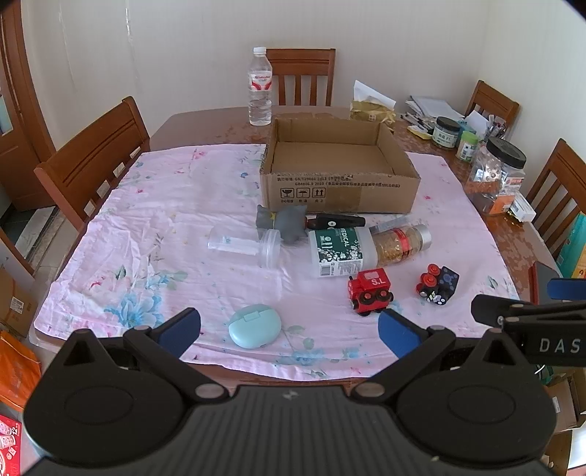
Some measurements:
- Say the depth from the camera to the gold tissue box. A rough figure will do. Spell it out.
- sixty-six centimetres
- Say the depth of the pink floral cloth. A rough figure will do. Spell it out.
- thirty-eight centimetres
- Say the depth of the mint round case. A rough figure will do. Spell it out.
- twenty-nine centimetres
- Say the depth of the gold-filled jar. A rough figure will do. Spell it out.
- thirty-four centimetres
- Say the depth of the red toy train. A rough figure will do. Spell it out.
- thirty-one centimetres
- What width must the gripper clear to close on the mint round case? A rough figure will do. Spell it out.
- six centimetres
